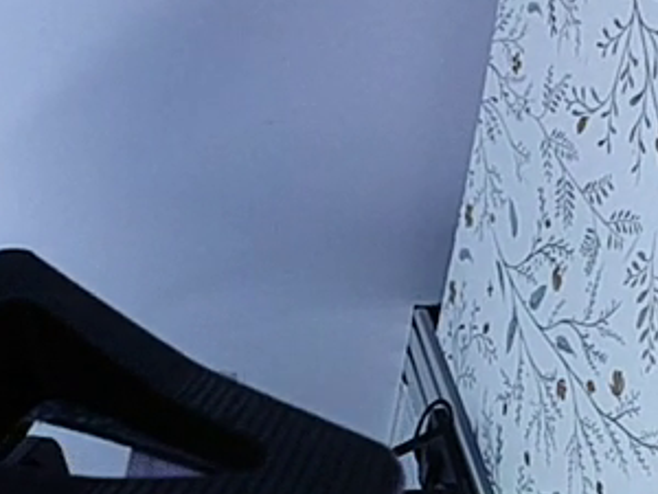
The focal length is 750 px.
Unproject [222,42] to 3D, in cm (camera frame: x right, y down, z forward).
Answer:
(-7.8, -15.1, 53.6)

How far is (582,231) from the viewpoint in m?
0.35

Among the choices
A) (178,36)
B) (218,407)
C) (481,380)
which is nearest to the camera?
(218,407)

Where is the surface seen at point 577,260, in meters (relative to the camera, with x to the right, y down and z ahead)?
(0.121, 0.005, 0.350)

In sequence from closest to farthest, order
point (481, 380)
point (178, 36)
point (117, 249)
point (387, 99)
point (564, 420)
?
point (564, 420) < point (481, 380) < point (178, 36) < point (387, 99) < point (117, 249)

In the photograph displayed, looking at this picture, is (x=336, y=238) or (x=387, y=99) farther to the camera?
(x=336, y=238)

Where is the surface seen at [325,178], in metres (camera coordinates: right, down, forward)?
(-0.003, -0.054, 0.597)

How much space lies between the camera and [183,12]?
1.714ft

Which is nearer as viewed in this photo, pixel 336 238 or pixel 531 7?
pixel 531 7

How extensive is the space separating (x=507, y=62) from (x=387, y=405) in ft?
1.25

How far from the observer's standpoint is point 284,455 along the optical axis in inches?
3.17

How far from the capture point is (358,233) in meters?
0.62

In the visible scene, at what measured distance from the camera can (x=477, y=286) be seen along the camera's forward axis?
495mm

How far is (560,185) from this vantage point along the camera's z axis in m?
0.38

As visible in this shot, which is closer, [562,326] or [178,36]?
[562,326]

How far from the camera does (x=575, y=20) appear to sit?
358 millimetres

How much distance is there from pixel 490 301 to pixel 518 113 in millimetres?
121

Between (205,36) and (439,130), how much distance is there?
0.20 meters

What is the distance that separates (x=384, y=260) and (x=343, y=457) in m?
0.56

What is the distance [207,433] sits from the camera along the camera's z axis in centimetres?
8.7

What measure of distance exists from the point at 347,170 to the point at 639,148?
12.60 inches

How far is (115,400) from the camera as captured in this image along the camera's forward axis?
0.320ft

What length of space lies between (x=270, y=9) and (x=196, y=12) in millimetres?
54
